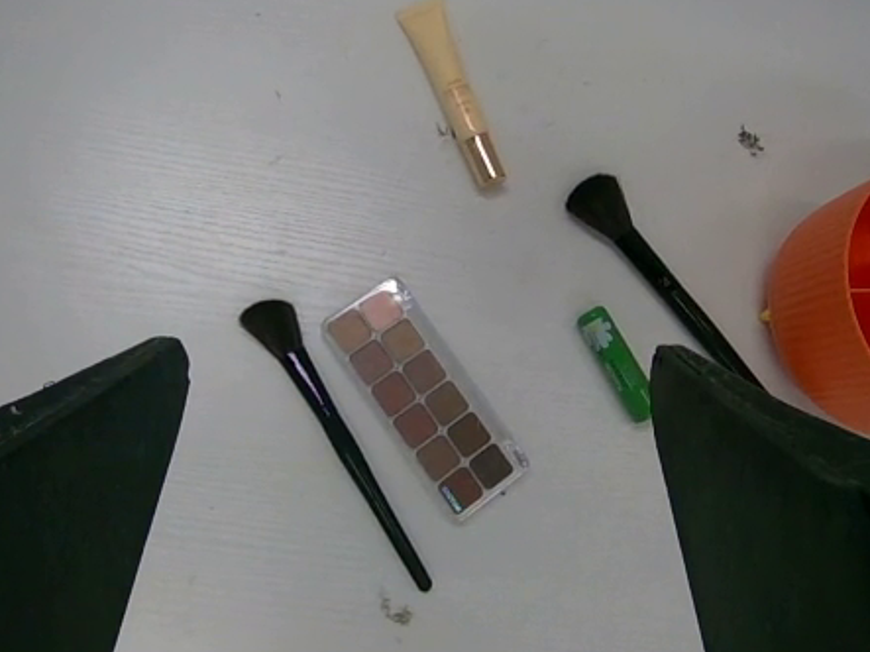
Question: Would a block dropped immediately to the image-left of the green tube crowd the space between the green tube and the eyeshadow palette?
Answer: yes

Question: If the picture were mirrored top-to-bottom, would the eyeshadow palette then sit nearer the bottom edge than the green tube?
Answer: no

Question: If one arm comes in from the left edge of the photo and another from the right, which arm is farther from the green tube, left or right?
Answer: left

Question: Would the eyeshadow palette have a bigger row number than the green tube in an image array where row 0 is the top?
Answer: yes

